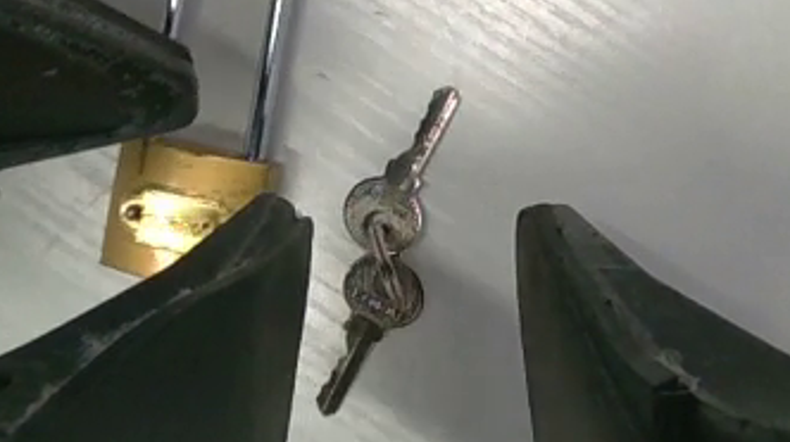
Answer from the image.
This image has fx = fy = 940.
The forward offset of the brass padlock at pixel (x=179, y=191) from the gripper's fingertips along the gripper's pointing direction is 0.7in.
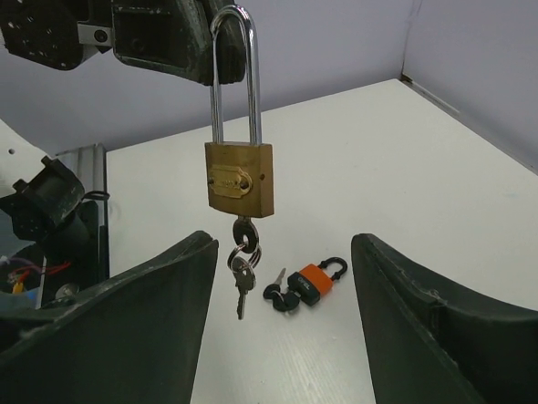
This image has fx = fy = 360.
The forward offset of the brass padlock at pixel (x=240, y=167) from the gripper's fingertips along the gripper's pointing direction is 0.4in.
